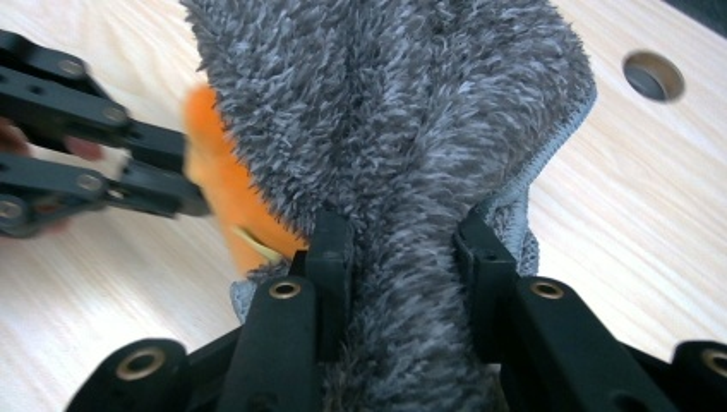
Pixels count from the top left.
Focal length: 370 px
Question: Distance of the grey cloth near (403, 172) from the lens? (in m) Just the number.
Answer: 0.089

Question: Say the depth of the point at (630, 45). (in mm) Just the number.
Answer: 302

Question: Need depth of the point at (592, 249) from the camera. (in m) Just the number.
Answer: 0.232

